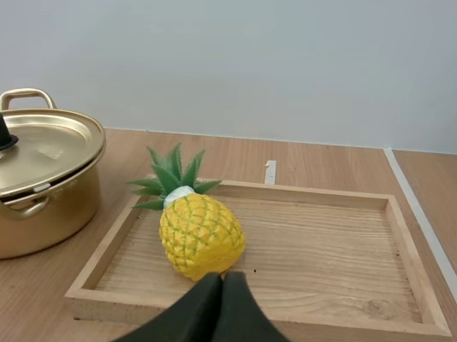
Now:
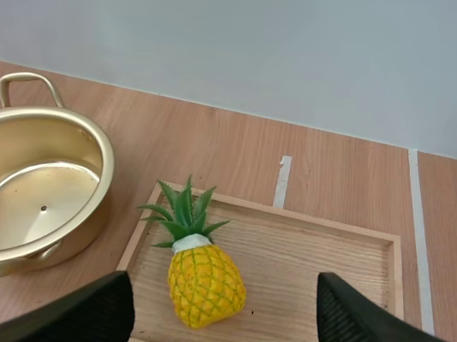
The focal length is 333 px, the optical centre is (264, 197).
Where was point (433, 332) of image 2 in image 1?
[456, 277]
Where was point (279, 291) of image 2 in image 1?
[281, 252]
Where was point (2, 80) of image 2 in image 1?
[4, 95]
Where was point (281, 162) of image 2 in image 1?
[267, 165]
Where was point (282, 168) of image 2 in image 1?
[268, 168]
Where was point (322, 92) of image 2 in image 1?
[294, 102]
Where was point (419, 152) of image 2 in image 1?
[394, 150]
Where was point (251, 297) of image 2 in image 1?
[251, 258]
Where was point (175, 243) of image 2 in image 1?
[165, 199]
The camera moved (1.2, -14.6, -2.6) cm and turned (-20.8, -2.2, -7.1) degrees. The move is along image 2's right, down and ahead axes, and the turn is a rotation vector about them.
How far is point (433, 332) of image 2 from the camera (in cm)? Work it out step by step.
Same point in image 1: (456, 277)
Lens distortion: small
Without the rotation = (456, 277) rotated by (20.8, 2.2, 7.1) degrees = (463, 179)
Shift in y = 179 - 332 = -153 px
Pixels from centre = 179 - 197 = -18 px
Depth = (focal length * move down - pixels from centre * move ahead) / shift = (333 * (-14.6) - (-18) * (-2.6)) / (-153) = (-4861.8 - 46.8) / (-153) = -4908.6 / (-153) = 32.1 cm
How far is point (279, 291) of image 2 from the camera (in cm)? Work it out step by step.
Same point in image 1: (281, 252)
Lens distortion: small
Without the rotation = (281, 252) rotated by (20.8, 2.2, 7.1) degrees = (295, 133)
Shift in y = 133 - 291 = -158 px
Pixels from centre = 133 - 197 = -64 px
Depth = (focal length * move down - pixels from centre * move ahead) / shift = (333 * (-14.6) - (-64) * (-2.6)) / (-158) = (-4861.8 - 166.4) / (-158) = -5028.2 / (-158) = 31.8 cm
